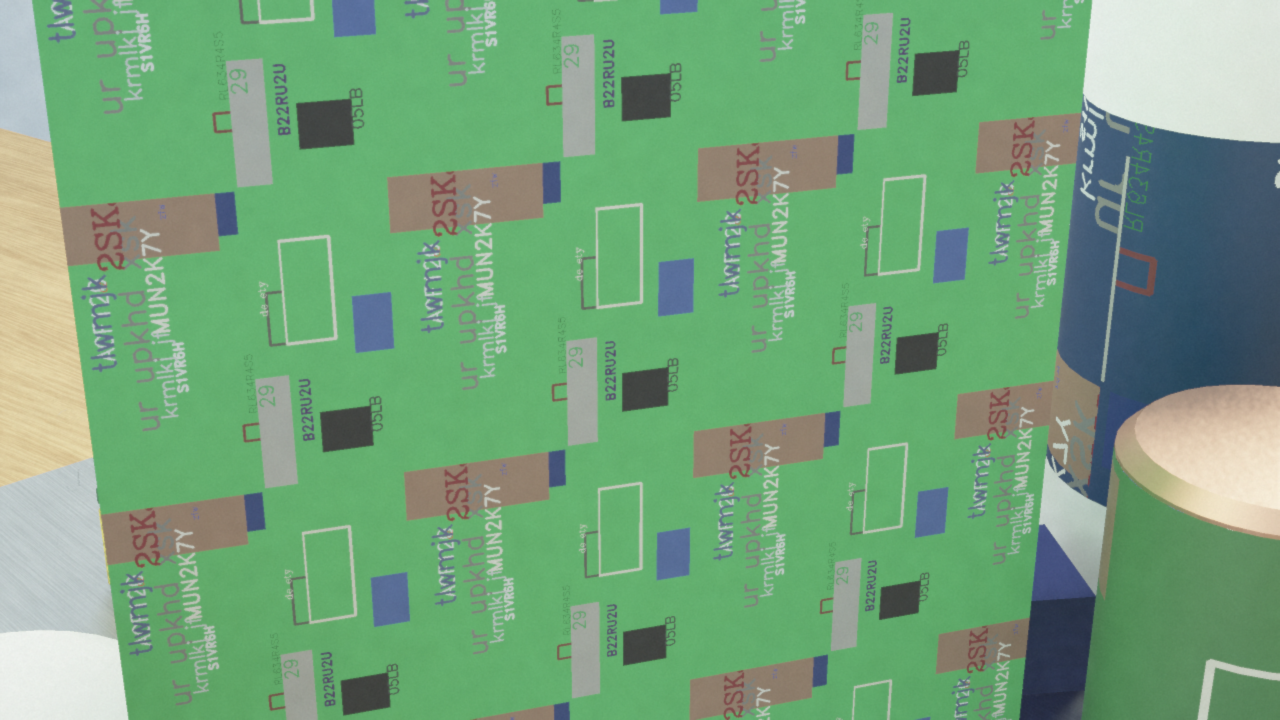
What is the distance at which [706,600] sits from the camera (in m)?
0.40

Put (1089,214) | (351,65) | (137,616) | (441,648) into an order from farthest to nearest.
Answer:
(1089,214) → (441,648) → (137,616) → (351,65)

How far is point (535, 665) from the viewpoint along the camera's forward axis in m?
0.39

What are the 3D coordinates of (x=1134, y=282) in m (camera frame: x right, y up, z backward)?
(0.137, 0.021, -0.494)

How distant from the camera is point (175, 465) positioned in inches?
13.55

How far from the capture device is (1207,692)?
0.39 m

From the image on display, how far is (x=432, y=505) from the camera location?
1.197 ft

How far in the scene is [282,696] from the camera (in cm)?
37.1

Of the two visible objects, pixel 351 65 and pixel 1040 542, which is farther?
pixel 1040 542

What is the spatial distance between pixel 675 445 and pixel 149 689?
11.8 centimetres

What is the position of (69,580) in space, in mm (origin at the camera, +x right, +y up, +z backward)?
(-180, -69, -561)

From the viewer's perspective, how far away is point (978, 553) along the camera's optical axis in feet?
1.36

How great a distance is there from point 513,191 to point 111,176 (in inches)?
2.93

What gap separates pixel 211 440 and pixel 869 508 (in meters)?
0.15

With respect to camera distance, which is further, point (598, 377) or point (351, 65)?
point (598, 377)

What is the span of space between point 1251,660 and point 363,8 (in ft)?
0.76

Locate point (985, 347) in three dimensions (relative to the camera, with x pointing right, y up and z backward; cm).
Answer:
(7.6, 0.3, -39.3)

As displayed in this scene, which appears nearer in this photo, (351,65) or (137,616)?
(351,65)

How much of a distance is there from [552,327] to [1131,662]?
15.7cm

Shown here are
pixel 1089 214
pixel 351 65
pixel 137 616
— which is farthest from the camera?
pixel 1089 214

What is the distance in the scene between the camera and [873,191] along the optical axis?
0.37m

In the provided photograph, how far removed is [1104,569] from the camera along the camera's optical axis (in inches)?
16.38

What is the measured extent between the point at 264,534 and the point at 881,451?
0.14 metres
